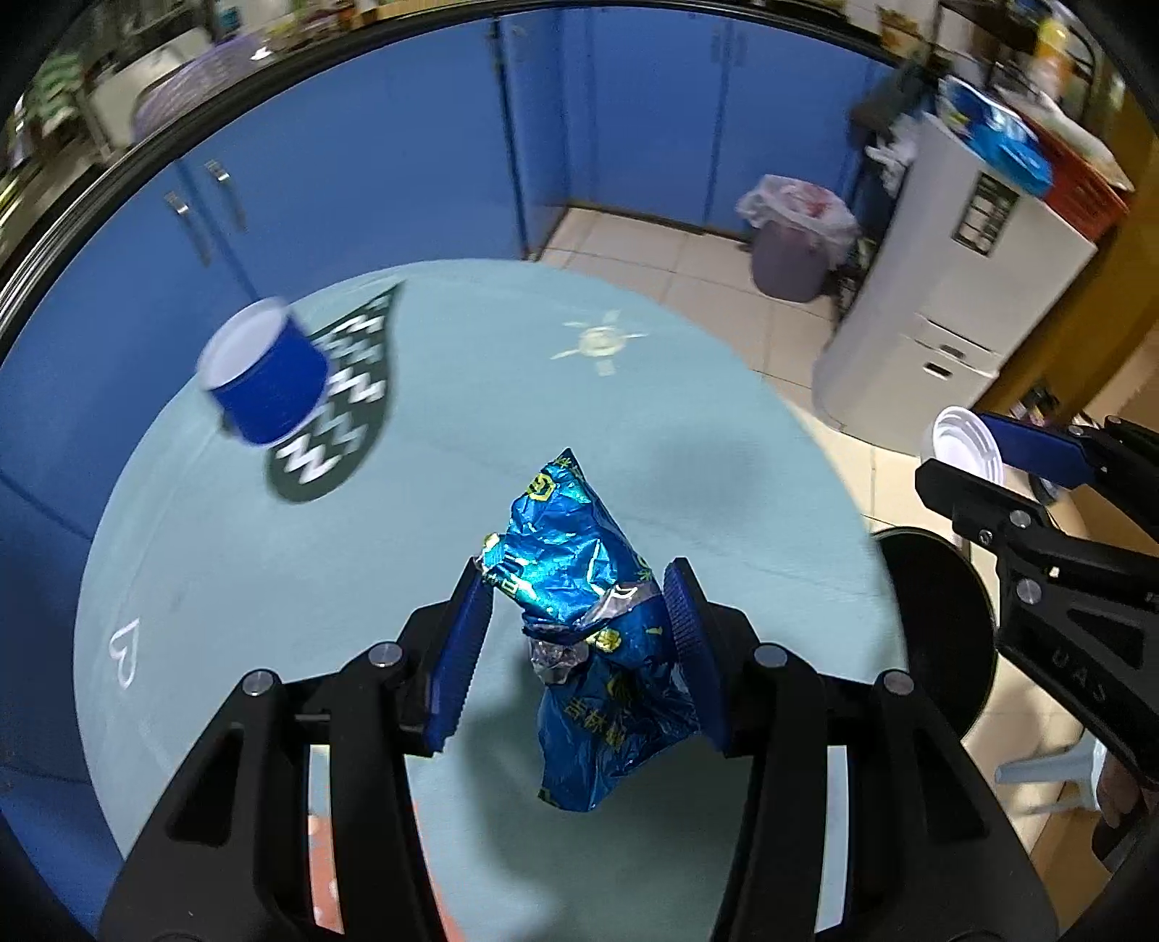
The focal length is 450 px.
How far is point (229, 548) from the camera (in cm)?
19.1
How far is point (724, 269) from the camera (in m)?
1.191
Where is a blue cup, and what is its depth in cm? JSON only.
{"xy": [263, 371], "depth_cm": 19.3}
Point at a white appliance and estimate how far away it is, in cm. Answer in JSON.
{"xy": [919, 358], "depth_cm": 65.2}
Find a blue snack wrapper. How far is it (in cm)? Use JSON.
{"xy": [617, 701], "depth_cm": 9.7}
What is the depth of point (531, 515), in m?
0.115
